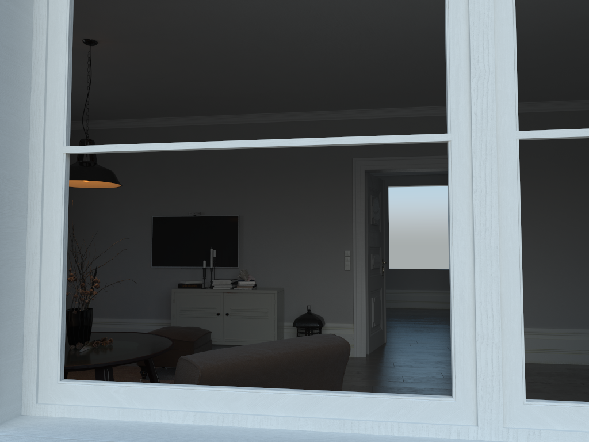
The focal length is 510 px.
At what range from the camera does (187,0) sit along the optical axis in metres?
3.19

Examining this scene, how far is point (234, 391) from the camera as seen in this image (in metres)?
1.23

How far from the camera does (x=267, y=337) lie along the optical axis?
527 centimetres

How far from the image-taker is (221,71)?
4.47 metres

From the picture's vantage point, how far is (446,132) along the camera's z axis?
561 centimetres

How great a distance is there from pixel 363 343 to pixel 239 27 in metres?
3.58

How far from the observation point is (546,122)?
5.46 meters

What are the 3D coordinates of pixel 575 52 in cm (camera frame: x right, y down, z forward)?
(222, -131, 404)

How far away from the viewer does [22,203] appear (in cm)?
131

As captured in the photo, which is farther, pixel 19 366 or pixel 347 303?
pixel 347 303

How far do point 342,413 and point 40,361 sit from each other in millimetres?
779

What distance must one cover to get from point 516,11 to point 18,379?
11.3ft

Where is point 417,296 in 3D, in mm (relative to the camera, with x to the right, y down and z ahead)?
(2418, 1543, 10043)

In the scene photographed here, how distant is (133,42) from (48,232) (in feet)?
9.51

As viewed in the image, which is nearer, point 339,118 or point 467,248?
point 467,248

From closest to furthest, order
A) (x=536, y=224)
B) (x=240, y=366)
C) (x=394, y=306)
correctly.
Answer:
1. (x=240, y=366)
2. (x=536, y=224)
3. (x=394, y=306)

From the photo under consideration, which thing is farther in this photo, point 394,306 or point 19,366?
point 394,306

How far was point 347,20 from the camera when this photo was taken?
3.46 m

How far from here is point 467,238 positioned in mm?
1165

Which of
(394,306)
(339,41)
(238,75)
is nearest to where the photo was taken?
(339,41)

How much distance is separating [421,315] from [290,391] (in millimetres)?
8273

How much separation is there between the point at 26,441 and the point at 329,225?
475 centimetres

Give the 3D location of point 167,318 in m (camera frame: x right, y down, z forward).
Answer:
(-1.49, 1.18, 5.98)
